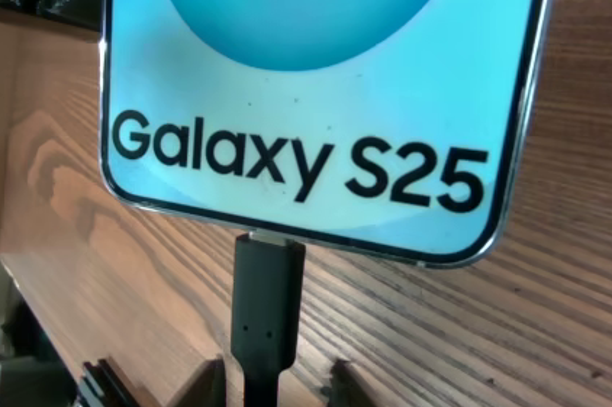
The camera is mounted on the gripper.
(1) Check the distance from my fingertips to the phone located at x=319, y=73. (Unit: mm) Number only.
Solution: 61
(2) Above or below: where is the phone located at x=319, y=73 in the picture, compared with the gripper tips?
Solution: above
